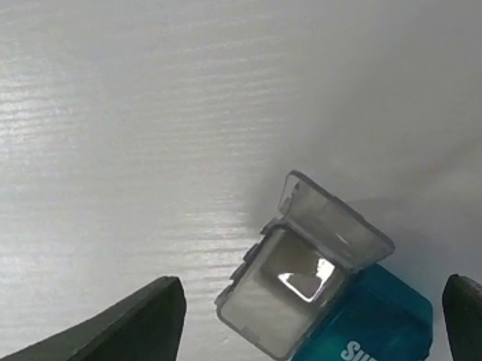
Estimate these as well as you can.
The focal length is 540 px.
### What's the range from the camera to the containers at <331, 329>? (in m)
0.153 meters

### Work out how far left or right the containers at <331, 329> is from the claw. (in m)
right: 0.005 meters

